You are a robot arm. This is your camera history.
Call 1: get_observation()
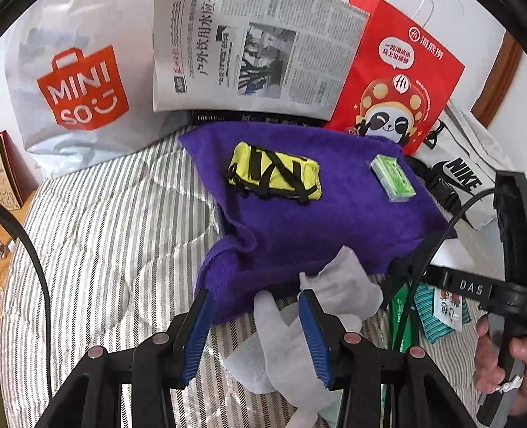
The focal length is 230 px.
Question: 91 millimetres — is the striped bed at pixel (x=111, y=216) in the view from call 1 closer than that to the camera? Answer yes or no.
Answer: No

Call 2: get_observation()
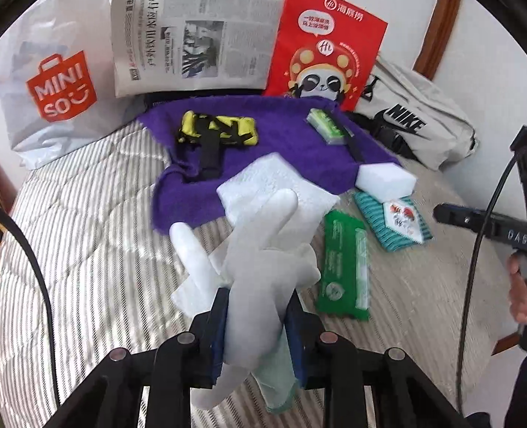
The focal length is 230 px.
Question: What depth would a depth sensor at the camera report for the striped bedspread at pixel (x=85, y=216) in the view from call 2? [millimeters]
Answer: 191 millimetres

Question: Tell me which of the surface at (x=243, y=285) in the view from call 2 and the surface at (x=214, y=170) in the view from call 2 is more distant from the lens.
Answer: The surface at (x=214, y=170) in the view from call 2

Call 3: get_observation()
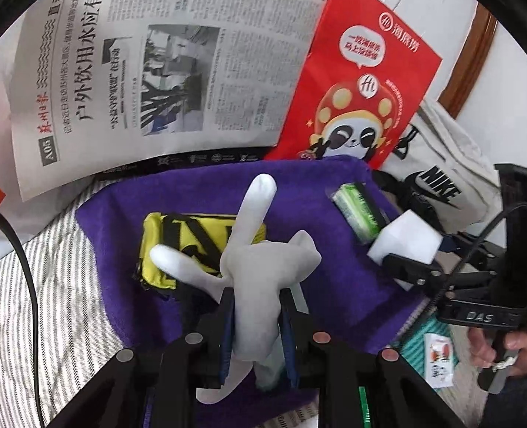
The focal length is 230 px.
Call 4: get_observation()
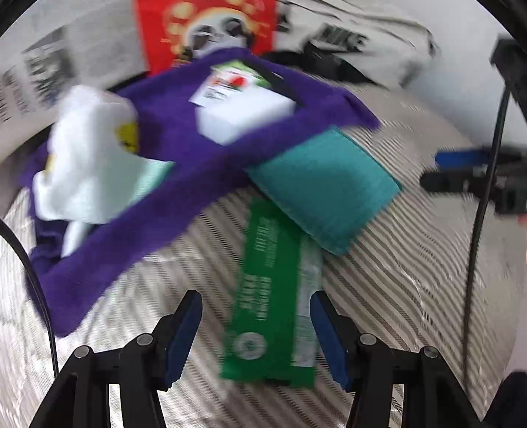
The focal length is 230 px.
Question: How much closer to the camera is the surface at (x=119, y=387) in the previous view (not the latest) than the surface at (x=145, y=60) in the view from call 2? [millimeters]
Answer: 195 millimetres

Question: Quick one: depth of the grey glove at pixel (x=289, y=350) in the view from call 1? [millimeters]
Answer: 138 millimetres

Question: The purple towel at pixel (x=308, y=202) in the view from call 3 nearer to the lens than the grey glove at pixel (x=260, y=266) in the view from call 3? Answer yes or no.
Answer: No

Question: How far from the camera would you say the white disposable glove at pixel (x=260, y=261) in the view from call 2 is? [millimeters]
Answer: 116 millimetres

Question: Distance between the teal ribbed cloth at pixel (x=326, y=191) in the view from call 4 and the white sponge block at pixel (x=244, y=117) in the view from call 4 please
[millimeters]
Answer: 88 millimetres

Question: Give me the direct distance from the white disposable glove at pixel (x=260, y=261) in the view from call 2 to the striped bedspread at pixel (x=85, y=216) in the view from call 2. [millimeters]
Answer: 206 millimetres

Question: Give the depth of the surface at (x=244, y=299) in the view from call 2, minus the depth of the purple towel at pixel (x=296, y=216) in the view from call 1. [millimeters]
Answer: -137 millimetres

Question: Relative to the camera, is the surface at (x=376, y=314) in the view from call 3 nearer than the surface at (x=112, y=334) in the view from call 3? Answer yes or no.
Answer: No

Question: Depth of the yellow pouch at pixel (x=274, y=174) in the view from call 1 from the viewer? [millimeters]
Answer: 236 millimetres

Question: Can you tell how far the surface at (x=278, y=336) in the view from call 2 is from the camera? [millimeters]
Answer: 98 millimetres

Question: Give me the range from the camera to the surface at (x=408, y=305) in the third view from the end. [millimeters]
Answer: 195 millimetres

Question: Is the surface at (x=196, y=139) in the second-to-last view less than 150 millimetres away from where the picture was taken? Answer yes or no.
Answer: No

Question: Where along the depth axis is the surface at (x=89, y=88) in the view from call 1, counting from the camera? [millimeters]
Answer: 141 millimetres

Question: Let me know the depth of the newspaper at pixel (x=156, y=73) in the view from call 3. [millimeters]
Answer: 148 millimetres

